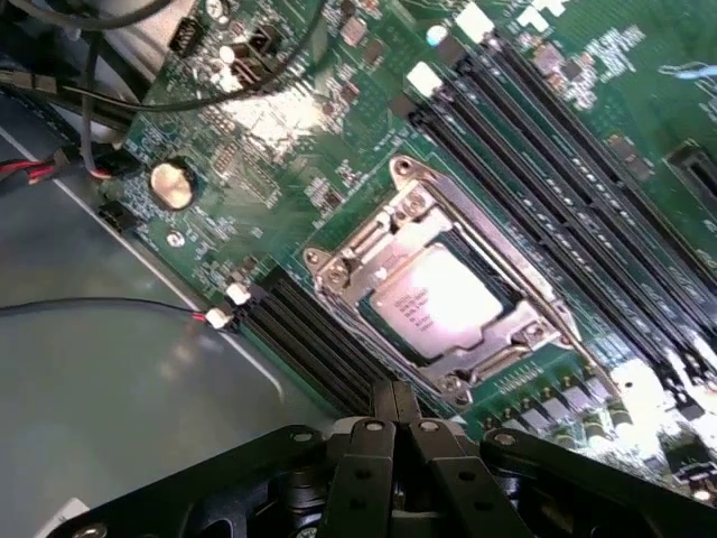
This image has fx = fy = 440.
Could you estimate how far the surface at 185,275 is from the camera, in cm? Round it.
22 cm
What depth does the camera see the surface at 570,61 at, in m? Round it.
0.14 m
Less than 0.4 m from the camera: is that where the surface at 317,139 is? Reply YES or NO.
YES
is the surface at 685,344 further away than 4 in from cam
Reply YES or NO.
YES
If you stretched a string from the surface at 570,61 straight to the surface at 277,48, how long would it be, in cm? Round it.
10 cm
